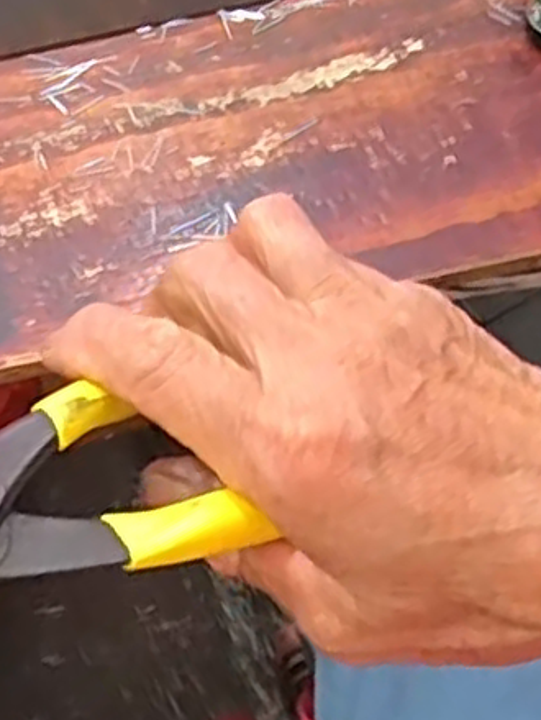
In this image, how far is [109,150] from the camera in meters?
0.411

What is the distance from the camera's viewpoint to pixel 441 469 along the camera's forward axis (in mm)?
220

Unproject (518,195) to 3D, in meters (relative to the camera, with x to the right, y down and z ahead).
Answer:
(0.103, -0.068, 0.415)

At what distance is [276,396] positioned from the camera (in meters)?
0.220

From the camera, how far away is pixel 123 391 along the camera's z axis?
0.230 metres

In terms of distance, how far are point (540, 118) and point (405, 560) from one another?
269mm

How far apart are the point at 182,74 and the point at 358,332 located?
0.237m

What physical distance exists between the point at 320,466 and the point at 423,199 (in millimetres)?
227

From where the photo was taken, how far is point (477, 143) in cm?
42.2

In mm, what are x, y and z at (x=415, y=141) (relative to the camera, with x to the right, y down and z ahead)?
(62, -93, 420)

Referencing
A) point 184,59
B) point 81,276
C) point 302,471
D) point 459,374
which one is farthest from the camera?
point 184,59

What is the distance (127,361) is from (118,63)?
24.2 centimetres

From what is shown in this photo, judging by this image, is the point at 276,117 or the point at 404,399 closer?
the point at 404,399

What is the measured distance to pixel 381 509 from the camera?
0.213 meters

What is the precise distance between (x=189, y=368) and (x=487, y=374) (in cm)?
7.1

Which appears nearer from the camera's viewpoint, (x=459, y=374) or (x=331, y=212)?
(x=459, y=374)

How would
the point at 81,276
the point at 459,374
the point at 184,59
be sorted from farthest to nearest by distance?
the point at 184,59, the point at 81,276, the point at 459,374

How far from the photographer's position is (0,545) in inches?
8.13

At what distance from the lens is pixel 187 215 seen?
403 millimetres

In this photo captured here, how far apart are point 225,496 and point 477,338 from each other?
0.243 ft

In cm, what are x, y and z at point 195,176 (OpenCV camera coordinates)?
(-3.1, -7.6, 40.9)

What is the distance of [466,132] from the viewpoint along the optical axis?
16.70 inches

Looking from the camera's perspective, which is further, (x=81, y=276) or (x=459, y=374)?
(x=81, y=276)
